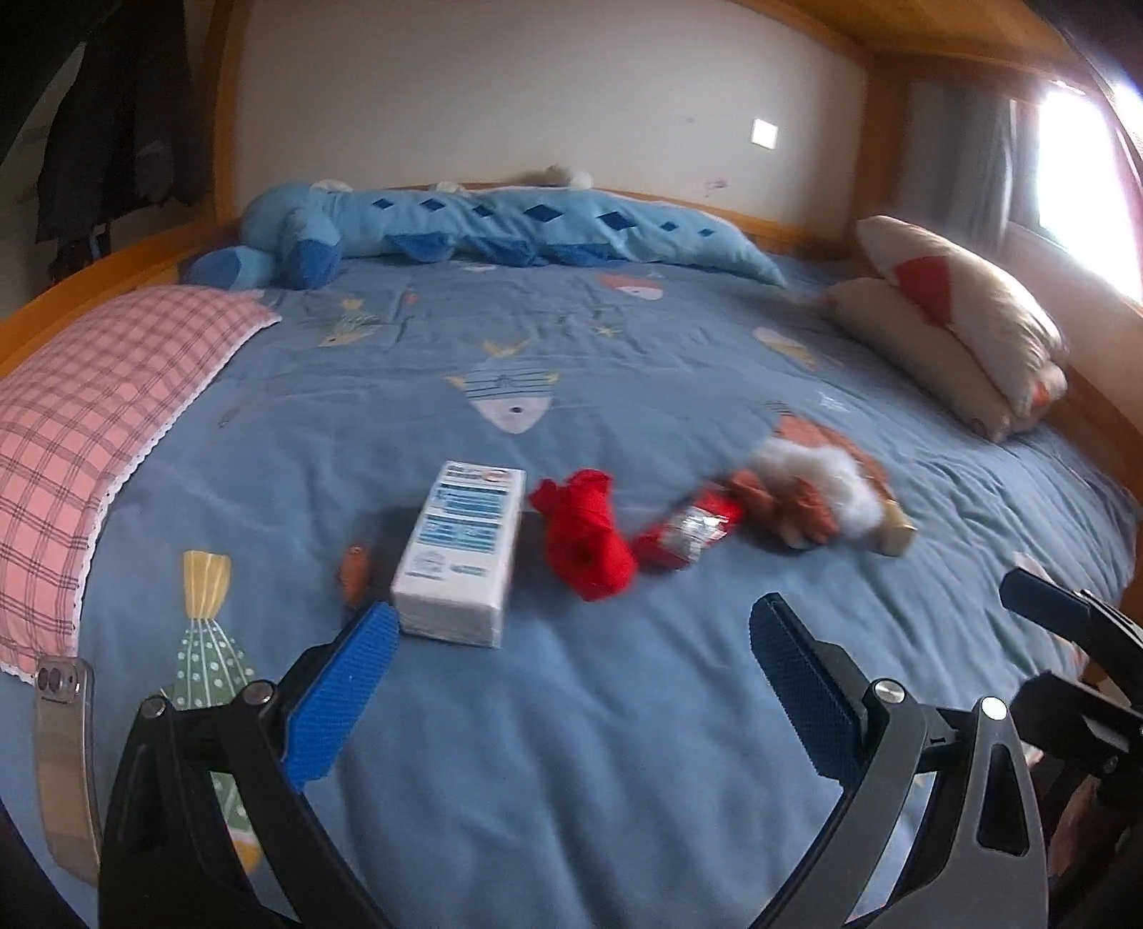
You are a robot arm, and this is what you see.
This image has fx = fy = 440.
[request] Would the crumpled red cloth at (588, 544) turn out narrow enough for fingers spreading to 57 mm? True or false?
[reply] true
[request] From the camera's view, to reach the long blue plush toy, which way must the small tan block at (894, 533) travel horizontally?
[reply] left
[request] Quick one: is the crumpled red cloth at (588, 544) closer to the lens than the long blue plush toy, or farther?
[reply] closer
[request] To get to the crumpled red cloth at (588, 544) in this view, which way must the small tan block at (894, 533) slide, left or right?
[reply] left
